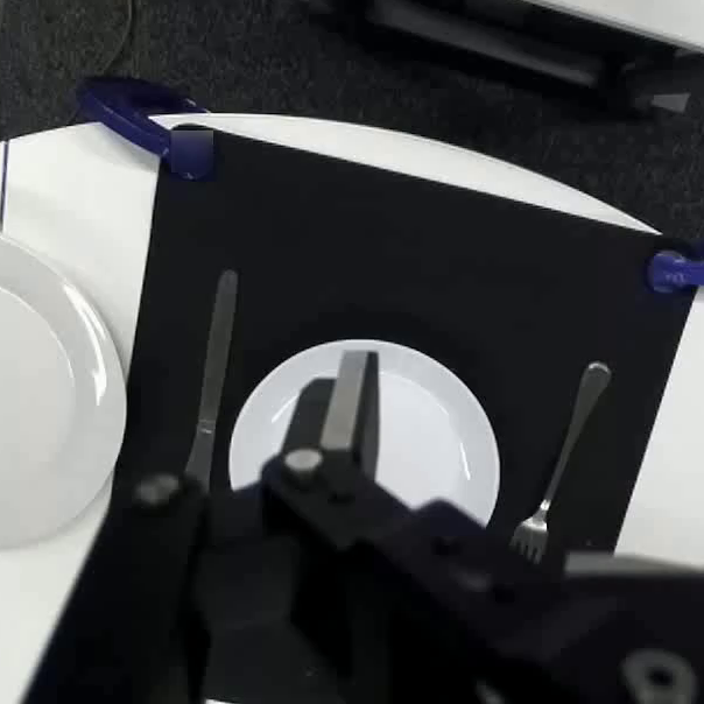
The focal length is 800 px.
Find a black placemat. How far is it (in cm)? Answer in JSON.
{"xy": [373, 253], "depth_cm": 54.7}
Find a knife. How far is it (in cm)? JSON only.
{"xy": [223, 315], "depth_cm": 55.9}
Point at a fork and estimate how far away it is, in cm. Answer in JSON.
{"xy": [585, 396], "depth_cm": 55.9}
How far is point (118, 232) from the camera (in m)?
0.55
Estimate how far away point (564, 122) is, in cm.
126.2
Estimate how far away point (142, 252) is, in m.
0.56
